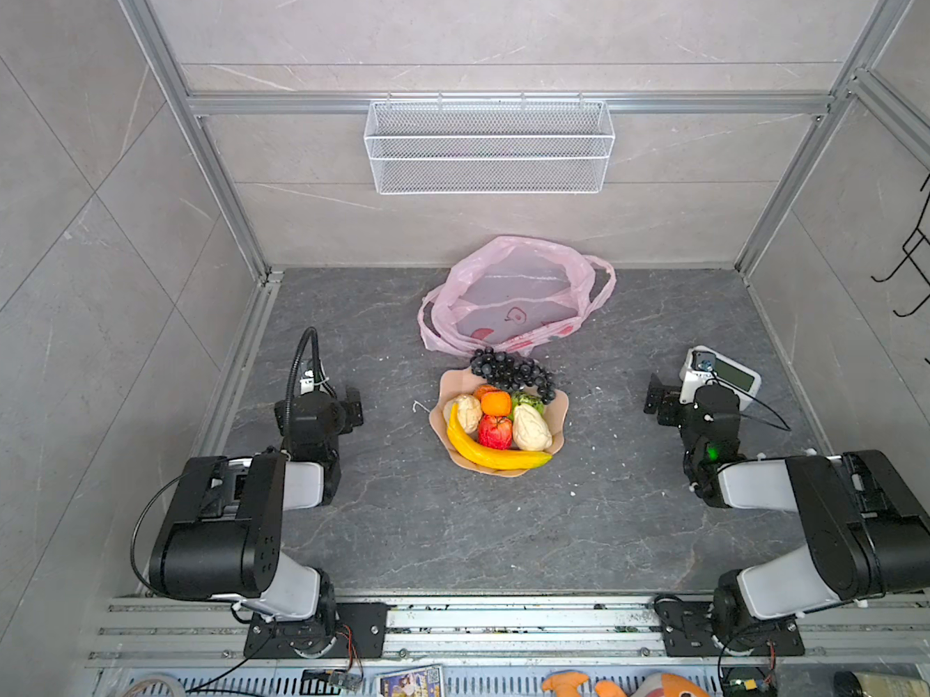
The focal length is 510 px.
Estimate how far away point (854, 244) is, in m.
0.93
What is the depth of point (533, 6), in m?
0.82
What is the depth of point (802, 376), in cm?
109.3
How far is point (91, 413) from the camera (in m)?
0.74
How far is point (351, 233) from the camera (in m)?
1.19
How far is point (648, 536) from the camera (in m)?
0.84
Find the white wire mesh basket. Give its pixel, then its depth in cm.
(418, 154), 90.1 cm
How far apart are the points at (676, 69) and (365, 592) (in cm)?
102.7
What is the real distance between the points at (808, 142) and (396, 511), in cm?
104.6
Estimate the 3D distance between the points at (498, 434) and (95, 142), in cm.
76.4
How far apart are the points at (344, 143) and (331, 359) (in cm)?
44.3
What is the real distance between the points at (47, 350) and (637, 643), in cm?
90.9
